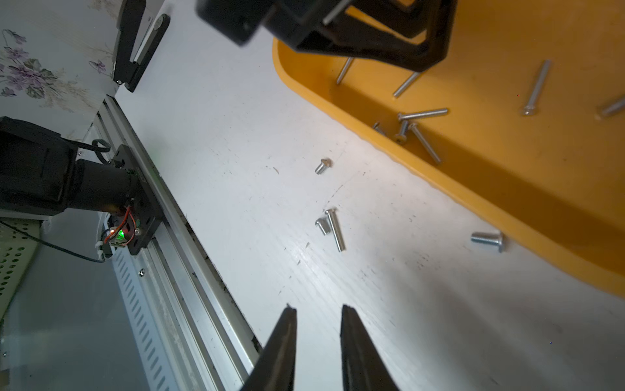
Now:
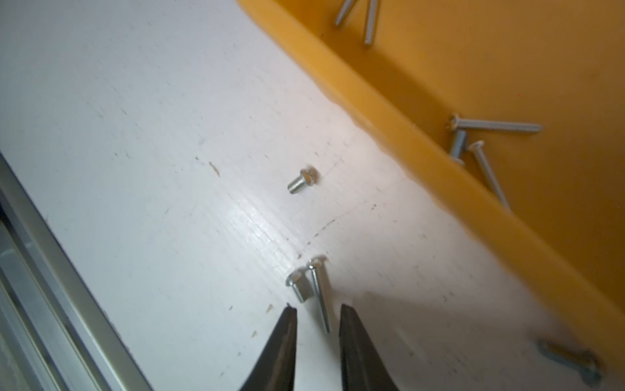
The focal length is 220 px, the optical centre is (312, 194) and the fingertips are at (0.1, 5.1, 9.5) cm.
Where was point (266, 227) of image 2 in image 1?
[304, 197]
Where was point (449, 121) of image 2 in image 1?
[397, 117]
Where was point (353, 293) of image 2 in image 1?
[355, 226]
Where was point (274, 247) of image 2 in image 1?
[309, 207]
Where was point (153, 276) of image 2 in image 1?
[241, 237]
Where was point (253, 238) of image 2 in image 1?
[297, 204]
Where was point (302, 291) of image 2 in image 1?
[324, 228]
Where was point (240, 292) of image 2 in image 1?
[289, 238]
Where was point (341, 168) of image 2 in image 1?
[344, 155]
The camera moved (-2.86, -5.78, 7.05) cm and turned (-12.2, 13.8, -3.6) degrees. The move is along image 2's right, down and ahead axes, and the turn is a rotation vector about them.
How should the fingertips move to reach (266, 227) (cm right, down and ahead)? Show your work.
In image 1: (304, 197)
Lens distortion: small
Corrected for the turn = (304, 197) rotated by (12.2, -13.8, 3.6) degrees = (250, 146)
Parallax in y = 146 - 227 = -81 px
Pixels from centre = 146 - 194 = -48 px
Depth = (focal length * move down - pixels from centre * move ahead) / parallax = (220 * (-5.78) - (-48) * 7.05) / (-81) = (-1271.6 - (-338.4)) / (-81) = -933.2 / (-81) = 11.5 cm
Right of the camera = (x - centre x) * depth / focal length = (266 - 312) * 11.5 / 220 = -2.4 cm
Down from the camera = (y - centre y) * depth / focal length = (227 - 194) * 11.5 / 220 = 1.7 cm
From the fingertips = (right, down, depth) - fingertips = (-2.4, 1.7, 11.5) - (0.1, 5.1, 9.5) = (-2.5, -3.4, 2.0) cm
If I closed now, would that point be between the fingertips? no
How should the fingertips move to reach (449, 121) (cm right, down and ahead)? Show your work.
In image 1: (397, 117)
Lens distortion: small
Corrected for the turn = (397, 117) rotated by (12.2, -13.8, 3.6) degrees = (352, 71)
Parallax in x = 352 - 449 = -97 px
Pixels from centre = 352 - 312 = 40 px
Depth = (focal length * move right - pixels from centre * move ahead) / parallax = (220 * (-2.86) - 40 * 7.05) / (-97) = (-629.2 - 282) / (-97) = -911.2 / (-97) = 9.4 cm
Right of the camera: about 5.8 cm
Down from the camera: about -2.9 cm
From the fingertips = (right, down, depth) - fingertips = (5.8, -2.9, 9.4) - (0.1, 5.1, 9.5) = (5.7, -8.0, -0.1) cm
If I closed now, would that point be between the fingertips? no
